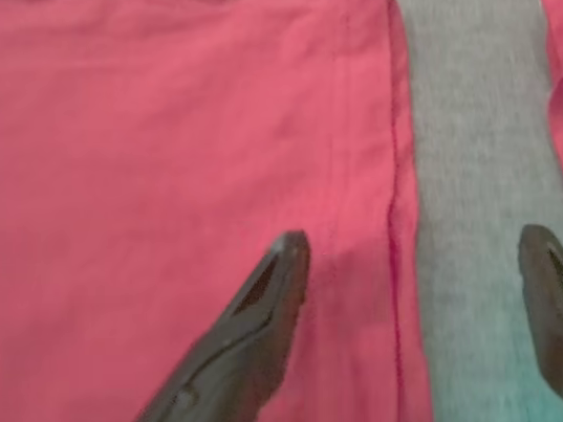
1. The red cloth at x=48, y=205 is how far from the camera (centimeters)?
13.5cm
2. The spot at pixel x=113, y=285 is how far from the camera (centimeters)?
12.1cm
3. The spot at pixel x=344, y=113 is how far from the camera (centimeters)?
14.0cm
